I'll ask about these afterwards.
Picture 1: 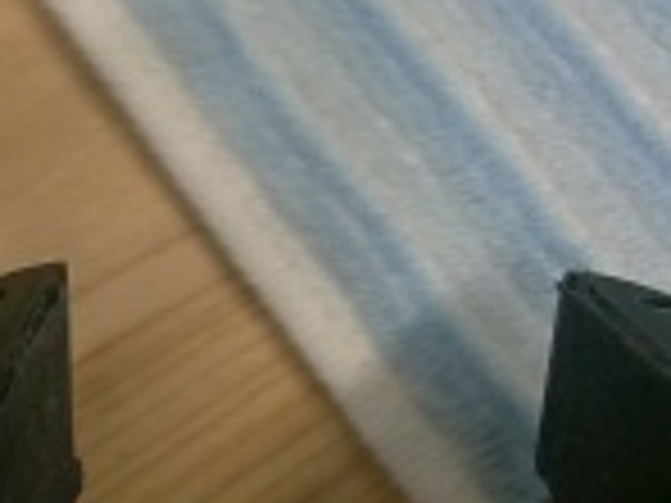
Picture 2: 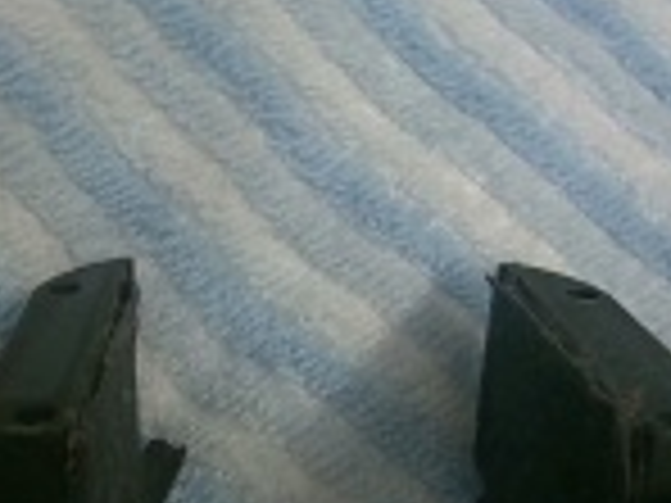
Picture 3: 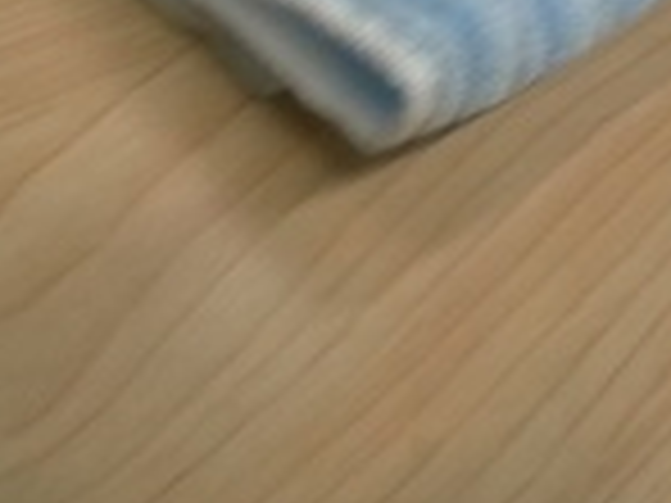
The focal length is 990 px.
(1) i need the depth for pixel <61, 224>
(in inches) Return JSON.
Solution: {"estimate_in": 5.2}
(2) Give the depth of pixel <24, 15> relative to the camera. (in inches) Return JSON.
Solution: {"estimate_in": 6.0}
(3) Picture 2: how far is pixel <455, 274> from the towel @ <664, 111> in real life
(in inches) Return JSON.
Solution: {"estimate_in": 1.8}
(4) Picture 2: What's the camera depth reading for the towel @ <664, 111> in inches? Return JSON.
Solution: {"estimate_in": 5.7}
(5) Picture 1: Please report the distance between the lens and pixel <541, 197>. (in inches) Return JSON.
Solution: {"estimate_in": 5.2}
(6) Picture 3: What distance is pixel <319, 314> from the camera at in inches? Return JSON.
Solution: {"estimate_in": 5.4}
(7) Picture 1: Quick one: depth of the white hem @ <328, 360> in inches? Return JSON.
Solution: {"estimate_in": 4.7}
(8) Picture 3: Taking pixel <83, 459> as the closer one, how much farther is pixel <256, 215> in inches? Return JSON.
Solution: {"estimate_in": 1.0}
